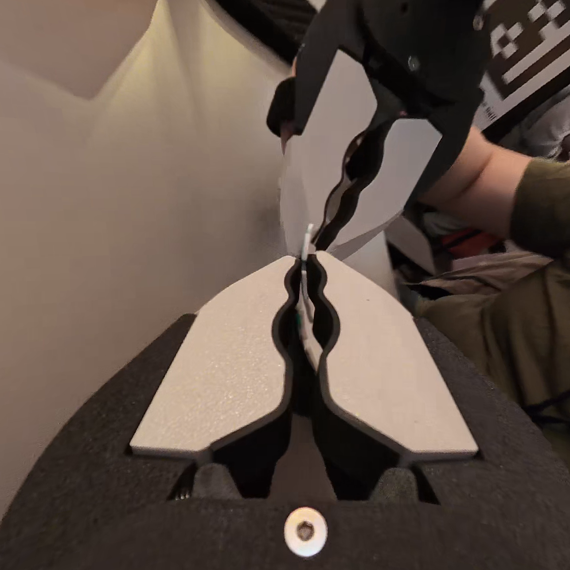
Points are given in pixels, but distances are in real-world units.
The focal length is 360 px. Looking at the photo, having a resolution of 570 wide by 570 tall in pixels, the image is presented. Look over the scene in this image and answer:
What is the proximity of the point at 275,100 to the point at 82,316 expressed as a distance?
0.425 feet

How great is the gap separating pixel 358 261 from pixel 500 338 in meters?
0.22

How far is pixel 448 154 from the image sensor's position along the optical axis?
0.17 metres

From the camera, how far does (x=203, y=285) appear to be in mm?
185

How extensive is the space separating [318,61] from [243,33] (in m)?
0.22

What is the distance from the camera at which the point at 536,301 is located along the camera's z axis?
376mm

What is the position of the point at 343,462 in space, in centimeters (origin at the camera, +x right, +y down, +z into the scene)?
(1.2, 3.6, 7.3)

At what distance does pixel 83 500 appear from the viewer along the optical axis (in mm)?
59

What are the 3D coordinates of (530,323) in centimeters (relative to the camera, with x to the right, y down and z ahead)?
(26.5, 4.1, 36.5)

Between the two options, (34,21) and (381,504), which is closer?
(381,504)

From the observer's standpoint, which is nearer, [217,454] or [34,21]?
[217,454]

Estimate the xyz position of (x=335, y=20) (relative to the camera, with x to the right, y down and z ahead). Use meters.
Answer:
(0.022, -0.111, 0.147)

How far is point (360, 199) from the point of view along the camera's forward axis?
161 mm

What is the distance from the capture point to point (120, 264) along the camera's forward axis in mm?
162

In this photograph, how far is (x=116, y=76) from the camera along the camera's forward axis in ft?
0.68

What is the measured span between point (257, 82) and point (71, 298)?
244 mm

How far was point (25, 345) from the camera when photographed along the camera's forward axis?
13.0 centimetres

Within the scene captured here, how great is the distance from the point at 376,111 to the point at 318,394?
13.4 cm

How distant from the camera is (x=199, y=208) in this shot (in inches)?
8.03

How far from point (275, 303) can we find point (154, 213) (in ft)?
0.37
